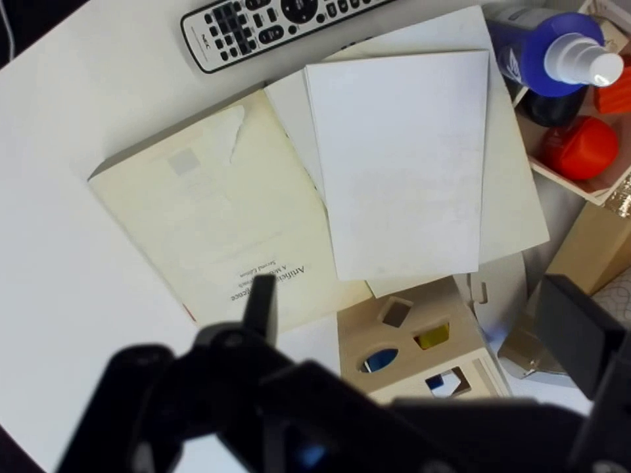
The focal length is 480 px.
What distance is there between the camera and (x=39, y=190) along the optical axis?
0.49 metres

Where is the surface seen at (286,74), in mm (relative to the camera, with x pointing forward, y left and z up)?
(439, 27, 147)

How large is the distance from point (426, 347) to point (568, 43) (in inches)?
10.97

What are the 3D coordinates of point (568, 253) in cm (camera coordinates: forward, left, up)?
(50.3, -26.4, -1.8)

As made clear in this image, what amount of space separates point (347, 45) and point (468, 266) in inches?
9.39

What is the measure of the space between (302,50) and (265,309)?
351 mm

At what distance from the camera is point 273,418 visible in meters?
0.09

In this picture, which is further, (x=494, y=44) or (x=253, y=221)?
(x=253, y=221)

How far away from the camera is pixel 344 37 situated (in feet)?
1.40

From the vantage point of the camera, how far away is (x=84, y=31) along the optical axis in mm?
420

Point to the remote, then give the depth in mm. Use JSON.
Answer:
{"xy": [292, 25], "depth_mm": 412}

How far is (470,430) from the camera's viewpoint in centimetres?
8.8

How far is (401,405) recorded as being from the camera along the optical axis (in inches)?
3.80

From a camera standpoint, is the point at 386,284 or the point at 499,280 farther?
the point at 499,280

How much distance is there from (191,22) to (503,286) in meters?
0.42

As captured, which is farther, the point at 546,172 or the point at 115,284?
the point at 115,284

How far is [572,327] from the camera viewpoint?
137 millimetres

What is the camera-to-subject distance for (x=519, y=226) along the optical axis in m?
0.46
